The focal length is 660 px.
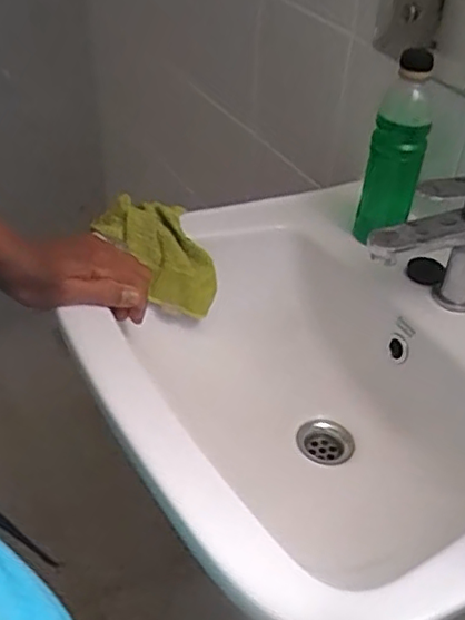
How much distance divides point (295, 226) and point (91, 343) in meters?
0.292

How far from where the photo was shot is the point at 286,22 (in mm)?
883

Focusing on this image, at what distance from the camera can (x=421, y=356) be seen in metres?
0.630

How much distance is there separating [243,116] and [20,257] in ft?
1.886

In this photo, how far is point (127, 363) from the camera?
543 millimetres

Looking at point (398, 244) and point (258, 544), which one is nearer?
point (258, 544)

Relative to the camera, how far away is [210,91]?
1.097 m

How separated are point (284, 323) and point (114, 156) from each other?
930mm

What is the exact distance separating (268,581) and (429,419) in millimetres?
301

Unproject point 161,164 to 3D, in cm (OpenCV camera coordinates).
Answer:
(-13.7, -28.6, 136.3)

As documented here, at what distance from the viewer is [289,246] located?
726 millimetres

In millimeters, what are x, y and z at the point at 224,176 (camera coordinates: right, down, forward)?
(-12, -231, 1187)

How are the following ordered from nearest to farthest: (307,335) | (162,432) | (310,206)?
(162,432), (307,335), (310,206)

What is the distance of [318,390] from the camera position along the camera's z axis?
27.24 inches

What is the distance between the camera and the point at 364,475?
65.5 cm

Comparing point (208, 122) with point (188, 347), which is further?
point (208, 122)

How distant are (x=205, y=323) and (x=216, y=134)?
0.525m

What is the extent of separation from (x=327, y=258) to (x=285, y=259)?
0.149 feet

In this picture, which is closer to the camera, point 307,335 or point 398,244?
point 398,244

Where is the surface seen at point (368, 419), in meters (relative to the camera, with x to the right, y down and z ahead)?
(0.142, 0.114, 0.670)

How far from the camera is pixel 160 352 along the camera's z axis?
70.3cm

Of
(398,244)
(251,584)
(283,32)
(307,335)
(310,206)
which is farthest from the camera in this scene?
(283,32)

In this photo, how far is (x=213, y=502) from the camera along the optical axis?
0.432 meters
